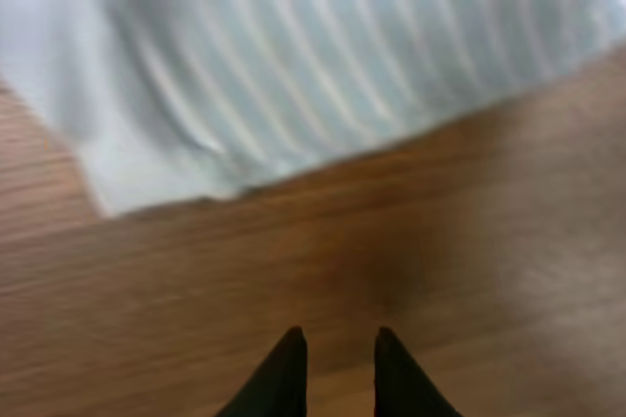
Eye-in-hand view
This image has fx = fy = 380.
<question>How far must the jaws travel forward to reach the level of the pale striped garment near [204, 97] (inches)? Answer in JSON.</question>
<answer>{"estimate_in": 1.9}</answer>
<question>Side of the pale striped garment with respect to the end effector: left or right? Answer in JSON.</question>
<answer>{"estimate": "left"}</answer>
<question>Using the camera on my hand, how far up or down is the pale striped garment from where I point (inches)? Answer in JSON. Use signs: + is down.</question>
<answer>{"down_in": -2.1}</answer>
